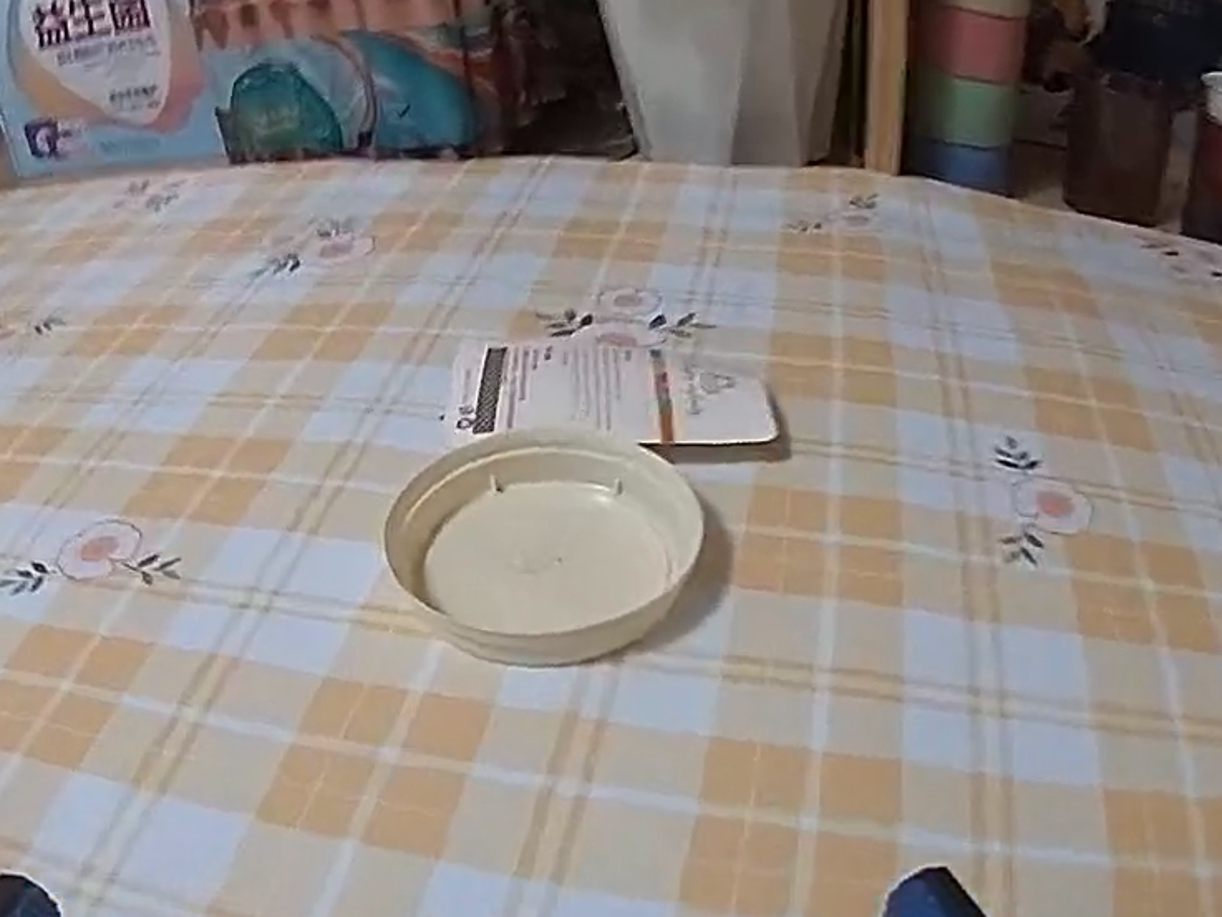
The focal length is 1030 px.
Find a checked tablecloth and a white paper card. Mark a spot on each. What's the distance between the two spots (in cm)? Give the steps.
Checked tablecloth: at (974, 735), depth ≈ 24.2 cm
White paper card: at (609, 395), depth ≈ 34.5 cm
Gap across the image ≈ 13.5 cm
Depth gap = 34.5 - 24.2 = 10.3 cm
Distance = sqrt(gap across the image^2 + depth gap^2) = sqrt(13.5^2 + 10.3^2) = 17.0 cm
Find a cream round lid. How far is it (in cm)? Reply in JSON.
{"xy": [546, 539], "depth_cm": 31.3}
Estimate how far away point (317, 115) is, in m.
0.608
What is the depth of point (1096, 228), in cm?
46.0
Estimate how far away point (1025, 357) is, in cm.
36.9
